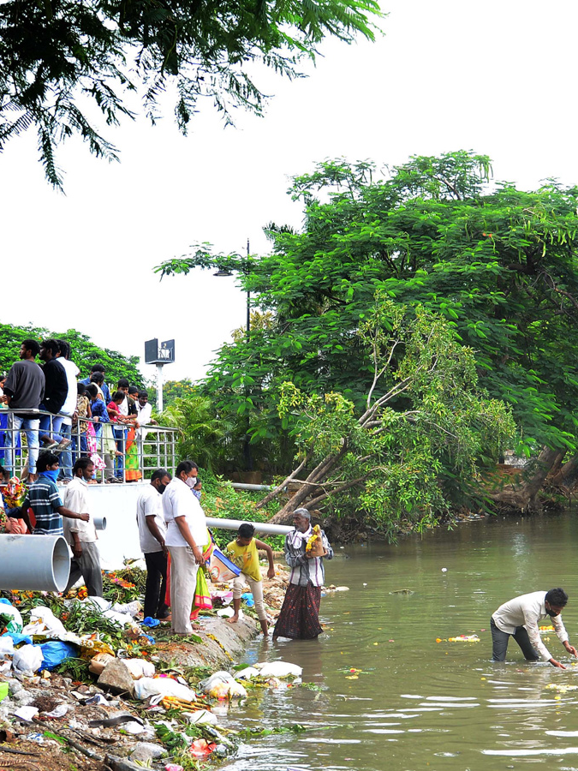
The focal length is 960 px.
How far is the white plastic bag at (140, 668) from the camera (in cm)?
852.3
